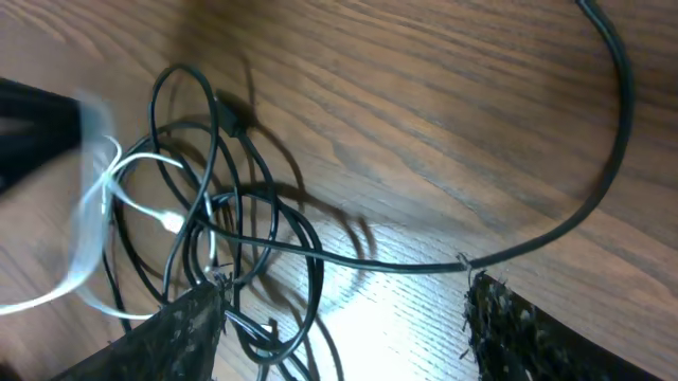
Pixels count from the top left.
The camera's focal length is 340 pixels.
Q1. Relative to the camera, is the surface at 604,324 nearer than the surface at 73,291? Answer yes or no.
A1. yes

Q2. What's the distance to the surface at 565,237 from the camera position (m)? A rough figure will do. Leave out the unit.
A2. 0.17

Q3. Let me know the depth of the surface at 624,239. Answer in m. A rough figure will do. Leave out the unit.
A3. 0.16

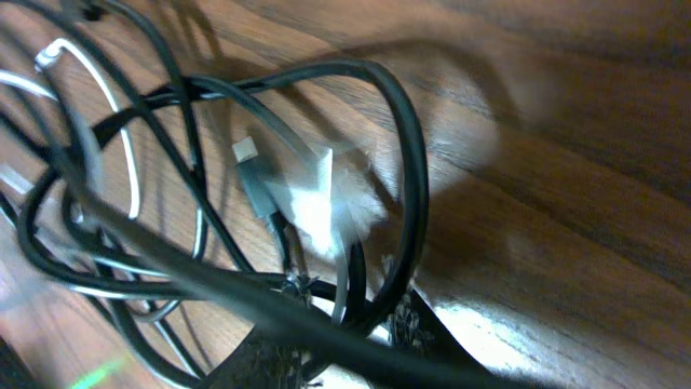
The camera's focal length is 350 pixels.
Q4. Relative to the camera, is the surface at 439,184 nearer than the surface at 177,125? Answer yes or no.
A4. yes

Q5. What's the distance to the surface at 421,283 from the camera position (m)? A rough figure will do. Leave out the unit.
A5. 0.10

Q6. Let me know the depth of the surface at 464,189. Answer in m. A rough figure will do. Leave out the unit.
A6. 0.09

